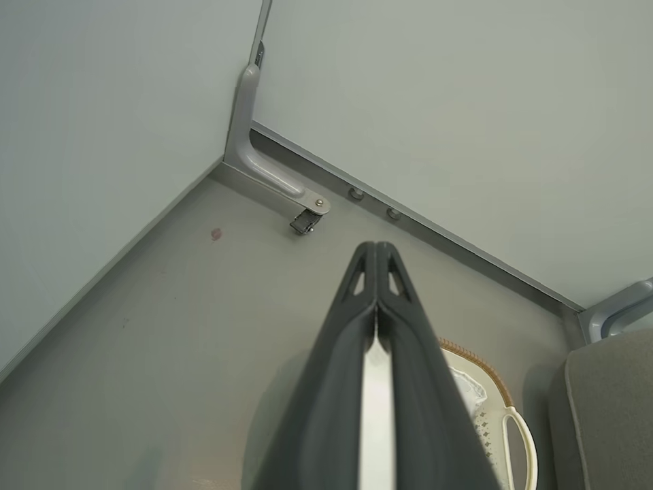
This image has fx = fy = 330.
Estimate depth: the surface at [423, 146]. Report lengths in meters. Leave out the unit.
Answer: 0.612
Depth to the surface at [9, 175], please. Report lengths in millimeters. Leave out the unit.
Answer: 232
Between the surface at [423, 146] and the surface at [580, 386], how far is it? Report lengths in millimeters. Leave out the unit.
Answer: 512
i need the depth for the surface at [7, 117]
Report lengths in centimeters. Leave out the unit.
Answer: 20.8
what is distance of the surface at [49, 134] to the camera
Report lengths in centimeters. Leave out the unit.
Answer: 24.5
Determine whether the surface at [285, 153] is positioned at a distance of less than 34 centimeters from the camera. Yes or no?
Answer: No.
